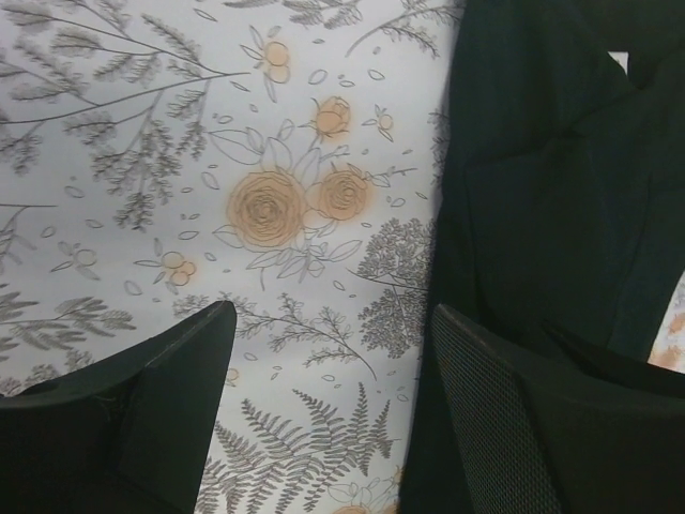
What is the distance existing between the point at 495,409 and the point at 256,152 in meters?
0.155

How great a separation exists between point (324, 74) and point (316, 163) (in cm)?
4.2

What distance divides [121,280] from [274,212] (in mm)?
79

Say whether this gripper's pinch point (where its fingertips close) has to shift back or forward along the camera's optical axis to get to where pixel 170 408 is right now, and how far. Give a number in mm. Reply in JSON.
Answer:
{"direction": "back", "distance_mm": 54}

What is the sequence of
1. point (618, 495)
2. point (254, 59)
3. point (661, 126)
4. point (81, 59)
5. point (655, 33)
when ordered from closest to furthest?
point (618, 495) → point (81, 59) → point (254, 59) → point (655, 33) → point (661, 126)

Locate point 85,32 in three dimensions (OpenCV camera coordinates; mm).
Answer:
(-97, -89, 162)

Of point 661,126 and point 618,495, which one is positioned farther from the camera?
point 661,126

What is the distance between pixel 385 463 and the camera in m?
0.293

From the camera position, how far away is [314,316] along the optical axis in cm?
23.7

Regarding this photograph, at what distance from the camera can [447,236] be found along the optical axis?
0.814 ft

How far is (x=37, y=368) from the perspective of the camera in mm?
193

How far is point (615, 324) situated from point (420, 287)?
0.595 ft

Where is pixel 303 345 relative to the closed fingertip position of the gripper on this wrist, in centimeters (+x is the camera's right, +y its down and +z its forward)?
(-1.6, 3.0, 9.1)

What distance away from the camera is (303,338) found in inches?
9.40

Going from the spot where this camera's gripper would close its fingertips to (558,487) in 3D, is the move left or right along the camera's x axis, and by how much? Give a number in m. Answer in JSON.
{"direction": "right", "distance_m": 0.037}

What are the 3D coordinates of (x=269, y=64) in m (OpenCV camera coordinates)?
(-0.029, -0.089, 0.189)

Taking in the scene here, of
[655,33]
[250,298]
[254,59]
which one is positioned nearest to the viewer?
[254,59]

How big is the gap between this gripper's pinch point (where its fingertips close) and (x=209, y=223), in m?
0.086

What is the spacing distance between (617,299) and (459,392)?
0.893 ft

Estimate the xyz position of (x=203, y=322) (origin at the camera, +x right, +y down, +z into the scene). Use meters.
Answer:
(-0.037, 0.018, 0.119)

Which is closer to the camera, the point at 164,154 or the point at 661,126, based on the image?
the point at 164,154

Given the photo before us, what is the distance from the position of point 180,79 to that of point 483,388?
168 millimetres

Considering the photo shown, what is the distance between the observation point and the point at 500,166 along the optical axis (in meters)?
0.243

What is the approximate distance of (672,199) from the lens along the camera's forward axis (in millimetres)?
309

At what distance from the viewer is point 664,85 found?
0.272 meters

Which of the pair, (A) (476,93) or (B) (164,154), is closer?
(B) (164,154)

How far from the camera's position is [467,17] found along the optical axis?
0.691 ft
